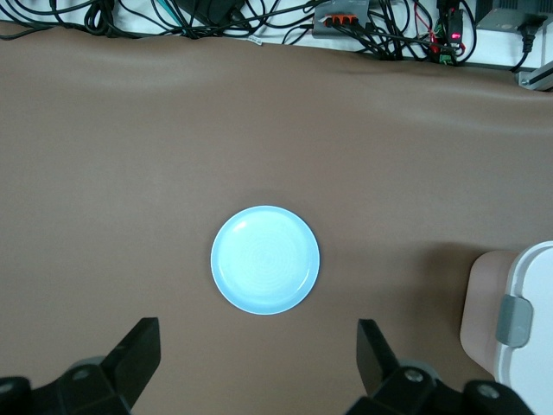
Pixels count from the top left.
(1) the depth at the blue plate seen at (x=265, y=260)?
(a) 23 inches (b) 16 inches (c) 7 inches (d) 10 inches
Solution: (a) 23 inches
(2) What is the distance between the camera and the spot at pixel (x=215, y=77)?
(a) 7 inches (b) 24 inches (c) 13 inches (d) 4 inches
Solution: (b) 24 inches
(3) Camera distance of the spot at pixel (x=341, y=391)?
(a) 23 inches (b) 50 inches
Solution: (a) 23 inches
